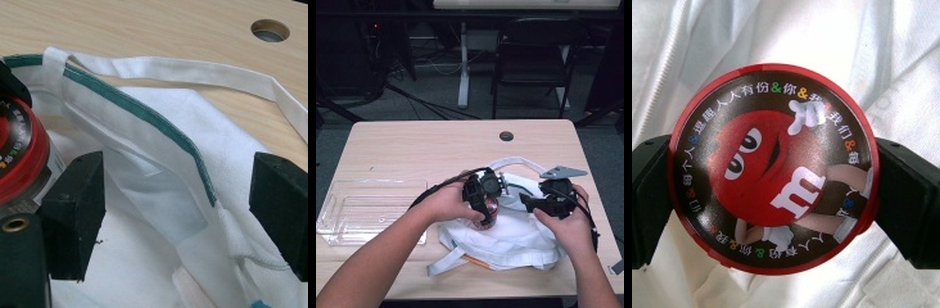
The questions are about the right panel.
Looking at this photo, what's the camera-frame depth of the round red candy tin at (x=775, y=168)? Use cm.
Estimated at 7.6 cm.
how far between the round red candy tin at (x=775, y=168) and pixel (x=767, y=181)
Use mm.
4 mm or so.
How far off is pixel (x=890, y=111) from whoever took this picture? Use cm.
Maybe 17.2 cm.
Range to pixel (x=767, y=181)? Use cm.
Maybe 7.6 cm.
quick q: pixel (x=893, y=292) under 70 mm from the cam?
Nope.
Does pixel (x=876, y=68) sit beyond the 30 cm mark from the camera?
Nope.
